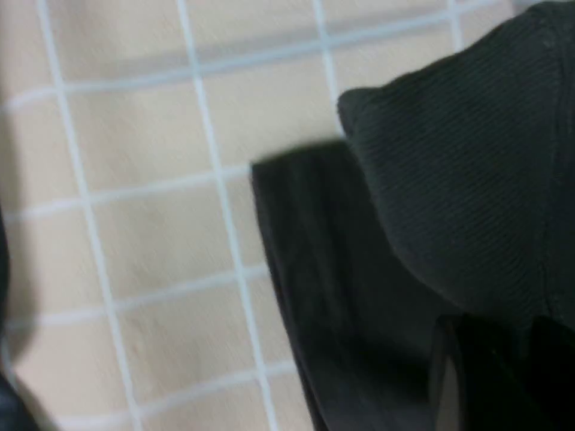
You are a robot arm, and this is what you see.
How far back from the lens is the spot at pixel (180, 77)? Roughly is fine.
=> 189 mm
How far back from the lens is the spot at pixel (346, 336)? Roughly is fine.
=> 195 mm
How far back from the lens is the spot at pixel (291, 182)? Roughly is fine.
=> 191 mm
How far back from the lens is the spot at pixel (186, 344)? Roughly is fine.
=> 193 mm
